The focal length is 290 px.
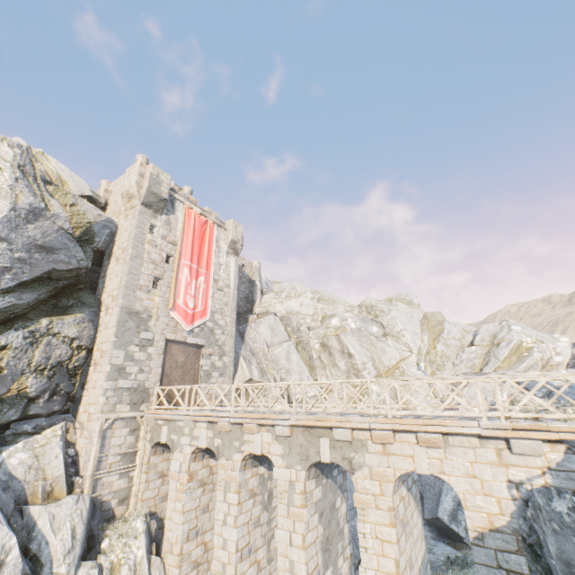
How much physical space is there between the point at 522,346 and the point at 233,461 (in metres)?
26.3

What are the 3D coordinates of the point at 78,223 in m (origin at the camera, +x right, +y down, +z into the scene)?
(-11.91, -3.66, 16.39)

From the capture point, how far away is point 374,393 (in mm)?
24484

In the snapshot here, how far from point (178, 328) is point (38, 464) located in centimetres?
862

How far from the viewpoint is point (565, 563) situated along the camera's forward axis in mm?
8930

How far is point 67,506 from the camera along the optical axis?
440 inches

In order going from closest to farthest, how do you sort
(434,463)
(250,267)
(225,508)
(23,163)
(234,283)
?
1. (434,463)
2. (225,508)
3. (23,163)
4. (234,283)
5. (250,267)

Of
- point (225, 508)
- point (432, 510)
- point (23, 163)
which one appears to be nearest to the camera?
point (225, 508)

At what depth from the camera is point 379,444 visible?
9164mm

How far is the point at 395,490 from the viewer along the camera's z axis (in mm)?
9008

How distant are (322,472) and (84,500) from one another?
985 cm

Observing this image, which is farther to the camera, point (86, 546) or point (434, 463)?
point (86, 546)

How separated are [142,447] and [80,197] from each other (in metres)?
14.6

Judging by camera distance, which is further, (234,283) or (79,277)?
(234,283)

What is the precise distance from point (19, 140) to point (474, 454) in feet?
86.8

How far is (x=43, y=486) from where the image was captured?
37.2ft

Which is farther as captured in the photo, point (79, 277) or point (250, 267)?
point (250, 267)

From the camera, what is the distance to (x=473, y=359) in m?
26.2

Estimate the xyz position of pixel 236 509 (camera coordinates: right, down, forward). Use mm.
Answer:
(-1967, 8617, 11141)

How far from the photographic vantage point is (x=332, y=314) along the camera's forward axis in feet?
103

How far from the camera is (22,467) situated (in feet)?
37.3

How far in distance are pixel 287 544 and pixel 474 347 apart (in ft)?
82.5

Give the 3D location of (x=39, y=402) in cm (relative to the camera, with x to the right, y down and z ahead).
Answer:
(-1096, 507, 1273)
